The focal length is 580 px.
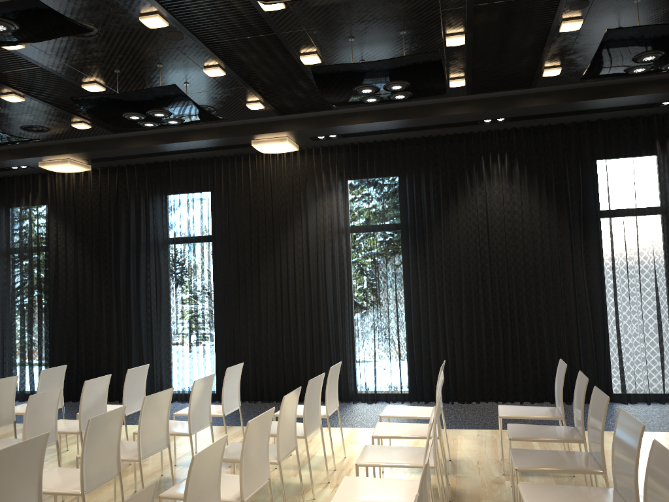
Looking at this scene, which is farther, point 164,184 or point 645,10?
point 164,184

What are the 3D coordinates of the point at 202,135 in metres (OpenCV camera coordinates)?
(-1.70, -1.49, 7.49)

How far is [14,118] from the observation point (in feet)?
22.2

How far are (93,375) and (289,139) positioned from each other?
15.0 feet

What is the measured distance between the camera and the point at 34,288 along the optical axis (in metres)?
8.83

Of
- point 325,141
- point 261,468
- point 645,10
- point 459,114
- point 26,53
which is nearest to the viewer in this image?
point 261,468

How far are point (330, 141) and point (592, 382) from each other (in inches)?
176

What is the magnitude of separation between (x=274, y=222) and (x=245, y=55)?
3.01 m

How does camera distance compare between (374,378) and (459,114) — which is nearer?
(459,114)

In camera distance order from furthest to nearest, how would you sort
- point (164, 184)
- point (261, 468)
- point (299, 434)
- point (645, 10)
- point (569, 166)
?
point (164, 184) > point (569, 166) > point (645, 10) > point (299, 434) > point (261, 468)

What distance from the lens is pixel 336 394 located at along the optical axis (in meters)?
5.29

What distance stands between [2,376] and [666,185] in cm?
969

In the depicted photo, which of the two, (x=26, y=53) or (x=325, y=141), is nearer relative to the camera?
(x=26, y=53)

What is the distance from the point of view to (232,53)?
17.2 feet

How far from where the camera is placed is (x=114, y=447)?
3586mm

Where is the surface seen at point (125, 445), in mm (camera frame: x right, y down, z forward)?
(-1521, 1411, 4207)

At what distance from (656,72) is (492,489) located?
374 centimetres

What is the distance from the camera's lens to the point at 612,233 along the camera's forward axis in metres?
7.00

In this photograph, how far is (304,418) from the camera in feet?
14.2

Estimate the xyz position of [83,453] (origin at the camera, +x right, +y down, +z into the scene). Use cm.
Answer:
(-142, 115, 328)

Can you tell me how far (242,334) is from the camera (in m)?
8.02

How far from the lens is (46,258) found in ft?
28.5

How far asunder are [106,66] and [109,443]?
11.4ft
